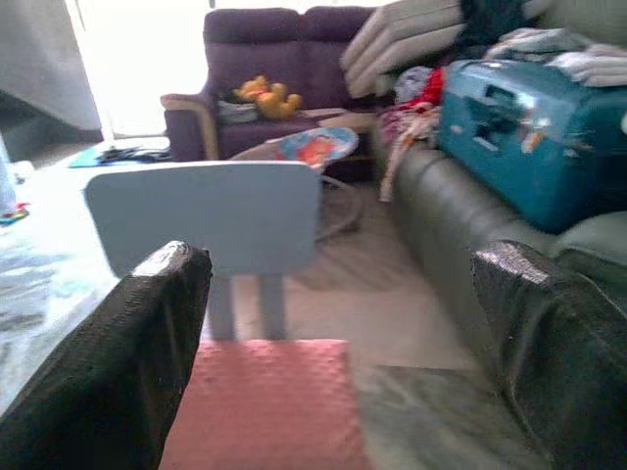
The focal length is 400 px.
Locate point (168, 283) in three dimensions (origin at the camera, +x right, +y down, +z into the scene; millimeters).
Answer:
(-27, 10, 74)

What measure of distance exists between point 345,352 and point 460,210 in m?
0.505

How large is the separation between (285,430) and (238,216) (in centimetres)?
30.3

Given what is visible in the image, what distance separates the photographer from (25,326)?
1.144 m

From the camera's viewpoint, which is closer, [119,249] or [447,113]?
[119,249]

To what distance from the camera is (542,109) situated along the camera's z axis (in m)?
0.753

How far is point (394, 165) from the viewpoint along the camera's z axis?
4.316ft

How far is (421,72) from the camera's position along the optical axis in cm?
146.5

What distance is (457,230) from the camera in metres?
0.951

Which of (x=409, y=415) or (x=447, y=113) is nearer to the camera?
(x=409, y=415)

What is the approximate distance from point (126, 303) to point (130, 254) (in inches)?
23.36

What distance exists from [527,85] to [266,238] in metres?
0.622

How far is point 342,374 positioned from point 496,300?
530mm

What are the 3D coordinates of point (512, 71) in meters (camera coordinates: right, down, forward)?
(0.446, -0.358, 0.895)

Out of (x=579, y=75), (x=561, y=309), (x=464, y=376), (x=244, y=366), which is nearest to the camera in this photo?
(x=561, y=309)

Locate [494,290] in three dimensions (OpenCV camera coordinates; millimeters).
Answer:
(42, 14, 92)

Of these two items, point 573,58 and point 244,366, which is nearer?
point 244,366

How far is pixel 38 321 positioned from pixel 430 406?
1107 millimetres

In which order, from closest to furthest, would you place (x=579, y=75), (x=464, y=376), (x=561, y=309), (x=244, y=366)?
(x=561, y=309), (x=244, y=366), (x=579, y=75), (x=464, y=376)

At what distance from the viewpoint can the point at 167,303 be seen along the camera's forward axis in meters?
0.071

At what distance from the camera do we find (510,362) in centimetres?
8.4

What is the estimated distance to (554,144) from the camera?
2.388ft

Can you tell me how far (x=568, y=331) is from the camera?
6.6 cm
